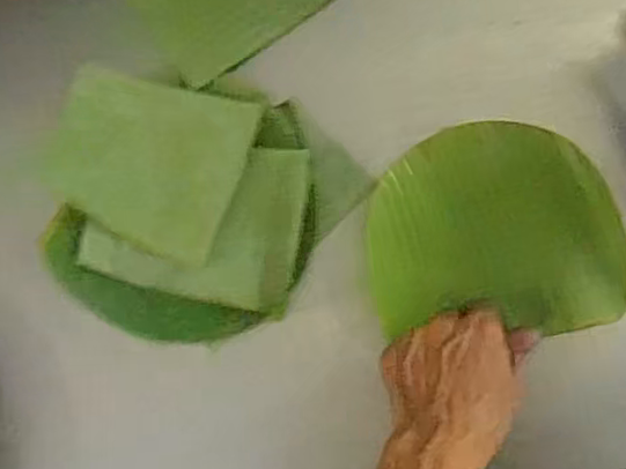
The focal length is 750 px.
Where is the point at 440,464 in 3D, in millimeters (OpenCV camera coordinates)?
(72, 130, 430)

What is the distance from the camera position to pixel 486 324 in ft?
1.598

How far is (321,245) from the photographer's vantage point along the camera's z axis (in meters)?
0.580

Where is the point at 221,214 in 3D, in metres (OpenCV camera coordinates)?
(-0.070, -0.016, 0.580)

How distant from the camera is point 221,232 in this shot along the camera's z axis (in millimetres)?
581

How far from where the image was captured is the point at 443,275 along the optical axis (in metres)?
0.560

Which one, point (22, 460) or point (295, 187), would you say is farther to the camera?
point (22, 460)

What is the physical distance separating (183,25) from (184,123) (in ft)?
0.271

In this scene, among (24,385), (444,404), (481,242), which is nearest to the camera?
(444,404)

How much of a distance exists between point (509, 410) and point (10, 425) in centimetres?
43.5

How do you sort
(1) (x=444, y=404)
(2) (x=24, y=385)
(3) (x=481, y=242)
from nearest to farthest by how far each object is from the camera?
(1) (x=444, y=404)
(3) (x=481, y=242)
(2) (x=24, y=385)

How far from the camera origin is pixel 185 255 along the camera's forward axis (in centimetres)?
58.5

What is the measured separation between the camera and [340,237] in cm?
57.6

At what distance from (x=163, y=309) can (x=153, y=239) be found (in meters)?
0.055

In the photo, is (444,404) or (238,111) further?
(238,111)

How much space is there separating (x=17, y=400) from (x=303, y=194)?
31.8 cm

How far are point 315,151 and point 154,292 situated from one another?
16.6cm

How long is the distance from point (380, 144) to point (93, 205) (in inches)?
9.10

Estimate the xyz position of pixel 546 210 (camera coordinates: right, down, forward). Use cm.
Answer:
(17.2, -1.7, 54.3)

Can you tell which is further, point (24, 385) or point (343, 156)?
point (24, 385)

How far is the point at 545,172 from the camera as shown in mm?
540

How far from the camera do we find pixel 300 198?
560 millimetres

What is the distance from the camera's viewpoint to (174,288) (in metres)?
0.586
